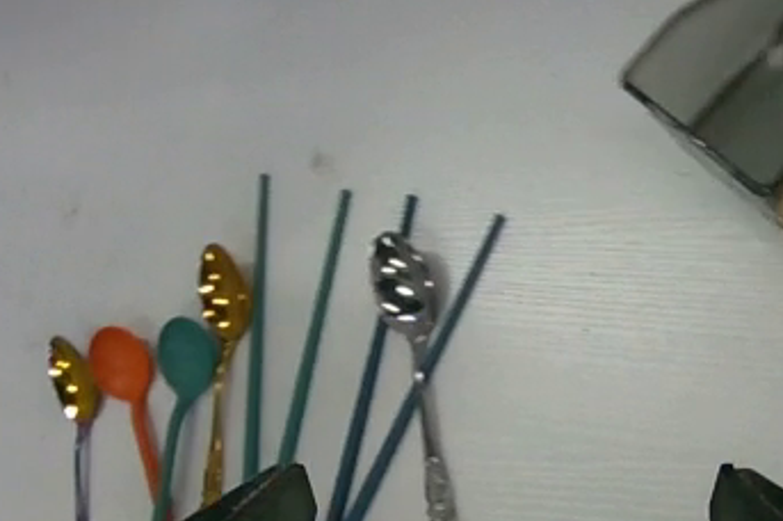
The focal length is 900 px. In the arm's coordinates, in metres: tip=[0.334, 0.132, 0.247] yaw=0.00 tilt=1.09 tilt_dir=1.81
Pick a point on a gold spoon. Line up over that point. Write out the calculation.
Gold spoon: pixel (222, 284)
Spot straight below the gripper: (761, 511)
Offset right in the picture ~ -0.271 m
Offset up in the picture ~ 0.122 m
Picture right, in the arm's axes = (cos(yaw), sin(yaw)) = (cos(0.00), sin(0.00)) = (1.000, 0.000)
Picture up, in the arm's axes = (-sin(yaw), cos(yaw)) = (0.000, 1.000)
Move = offset right * picture right + offset up * picture up = -0.271 * (1.000, 0.000) + 0.122 * (0.000, 1.000) = (-0.271, 0.122) m
New position = tip + move = (0.334, 0.132) + (-0.271, 0.122) = (0.063, 0.254) m
Length of the move = sqrt((-0.271)**2 + 0.122**2) = 0.297 m
Already lined up (within 0.02 m)? 0.297 >= 0.02, so no
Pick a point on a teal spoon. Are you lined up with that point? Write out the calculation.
Teal spoon: pixel (186, 346)
Spot straight below the gripper: (761, 511)
Offset right in the picture ~ -0.301 m
Offset up in the picture ~ 0.092 m
Picture right, in the arm's axes = (cos(yaw), sin(yaw)) = (cos(0.00), sin(0.00)) = (1.000, 0.000)
Picture up, in the arm's axes = (-sin(yaw), cos(yaw)) = (0.000, 1.000)
Move = offset right * picture right + offset up * picture up = -0.301 * (1.000, 0.000) + 0.092 * (0.000, 1.000) = (-0.301, 0.092) m
New position = tip + move = (0.334, 0.132) + (-0.301, 0.092) = (0.033, 0.224) m
Length of the move = sqrt((-0.301)**2 + 0.092**2) = 0.315 m
Lined up (within 0.02 m)? 0.315 >= 0.02, so no
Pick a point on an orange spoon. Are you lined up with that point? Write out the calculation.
Orange spoon: pixel (119, 362)
Spot straight below the gripper: (761, 511)
Offset right in the picture ~ -0.350 m
Offset up in the picture ~ 0.087 m
Picture right, in the arm's axes = (cos(yaw), sin(yaw)) = (cos(0.00), sin(0.00)) = (1.000, 0.000)
Picture up, in the arm's axes = (-sin(yaw), cos(yaw)) = (0.000, 1.000)
Move = offset right * picture right + offset up * picture up = -0.350 * (1.000, 0.000) + 0.087 * (0.000, 1.000) = (-0.350, 0.087) m
New position = tip + move = (0.334, 0.132) + (-0.350, 0.087) = (-0.016, 0.219) m
Length of the move = sqrt((-0.350)**2 + 0.087**2) = 0.361 m
Lined up (within 0.02 m)? 0.361 >= 0.02, so no
